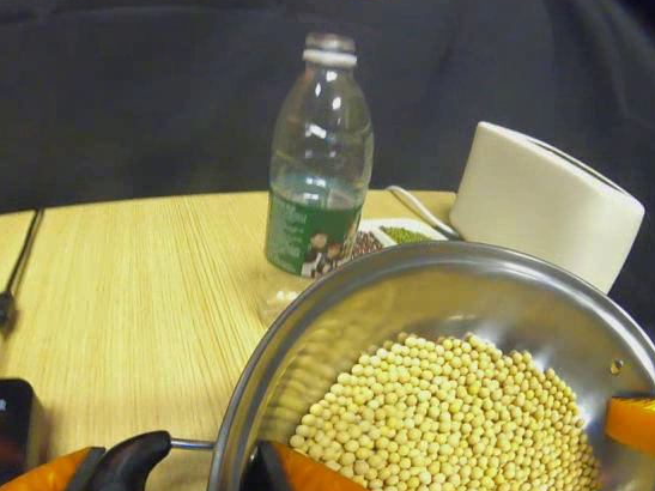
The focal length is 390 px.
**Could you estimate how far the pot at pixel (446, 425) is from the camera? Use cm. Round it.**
Depth: 19 centimetres.

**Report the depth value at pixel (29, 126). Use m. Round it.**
Roughly 0.33 metres.

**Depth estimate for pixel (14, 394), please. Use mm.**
About 128 millimetres.

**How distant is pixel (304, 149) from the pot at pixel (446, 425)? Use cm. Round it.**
My estimate is 20 centimetres.

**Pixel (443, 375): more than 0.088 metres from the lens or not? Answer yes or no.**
yes

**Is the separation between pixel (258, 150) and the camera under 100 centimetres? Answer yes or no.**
yes

